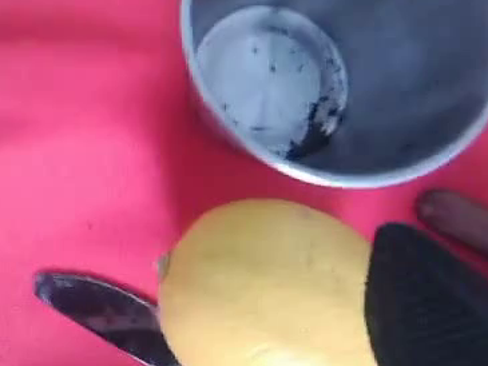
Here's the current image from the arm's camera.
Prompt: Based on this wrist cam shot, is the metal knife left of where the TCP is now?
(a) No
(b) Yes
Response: b

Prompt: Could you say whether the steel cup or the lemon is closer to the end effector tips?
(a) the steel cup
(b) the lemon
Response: b

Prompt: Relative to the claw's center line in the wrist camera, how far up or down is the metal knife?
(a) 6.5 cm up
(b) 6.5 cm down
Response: b

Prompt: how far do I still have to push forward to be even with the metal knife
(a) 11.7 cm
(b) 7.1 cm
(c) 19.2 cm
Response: b

